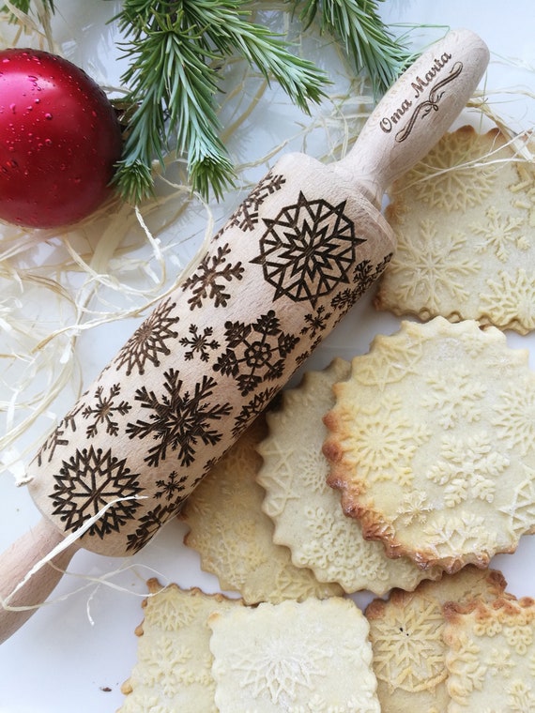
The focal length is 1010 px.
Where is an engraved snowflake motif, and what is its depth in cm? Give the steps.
Location: (308, 250)
Edge pixels: (275, 298), (343, 201)
Span in the image = sqrt((343 - 275)^2 + (298 - 201)^2) = 118 px
Physical span ≈ 4.8 cm
Depth = focal length * physical span / span in the image = 1010 * 4.8 / 118 = 41.1 cm
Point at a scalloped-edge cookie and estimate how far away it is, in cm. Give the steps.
Location: (319, 501)
Edge pixels: (283, 392), (359, 589)
Span in the image = sqrt((359 - 283)^2 + (589 - 392)^2) = 211 px
Physical span ≈ 9.6 cm
Depth = focal length * physical span / span in the image = 1010 * 9.6 / 211 = 46.0 cm
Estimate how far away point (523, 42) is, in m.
0.477
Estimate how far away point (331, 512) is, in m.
0.460
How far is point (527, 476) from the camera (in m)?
0.448
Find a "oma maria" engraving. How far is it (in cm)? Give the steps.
Location: (418, 92)
Edge pixels: (383, 130), (449, 53)
Span in the image = sqrt((449 - 383)^2 + (130 - 53)^2) = 101 px
Physical span ≈ 4.1 cm
Depth = focal length * physical span / span in the image = 1010 * 4.1 / 101 = 41.0 cm
